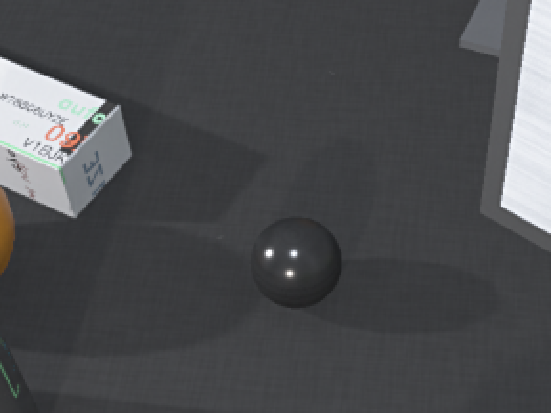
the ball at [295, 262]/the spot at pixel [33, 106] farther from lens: the spot at pixel [33, 106]
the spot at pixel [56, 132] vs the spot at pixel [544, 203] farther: the spot at pixel [56, 132]
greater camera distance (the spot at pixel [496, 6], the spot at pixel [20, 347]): the spot at pixel [496, 6]
